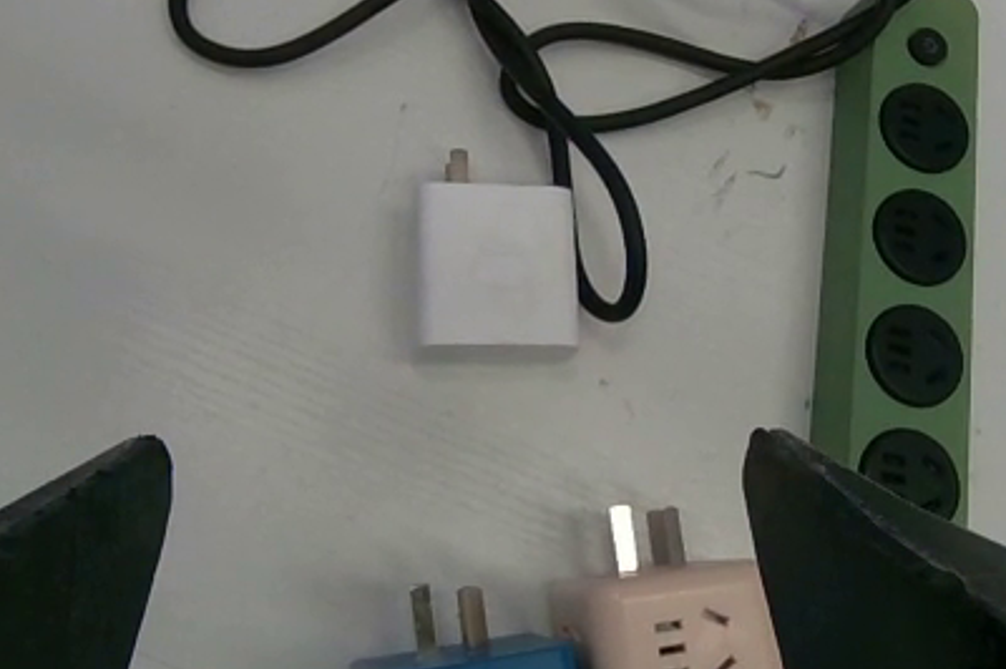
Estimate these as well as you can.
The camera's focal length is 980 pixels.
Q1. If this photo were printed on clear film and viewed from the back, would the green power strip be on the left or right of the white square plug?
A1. Left

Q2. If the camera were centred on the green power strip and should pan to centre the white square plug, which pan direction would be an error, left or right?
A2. Right

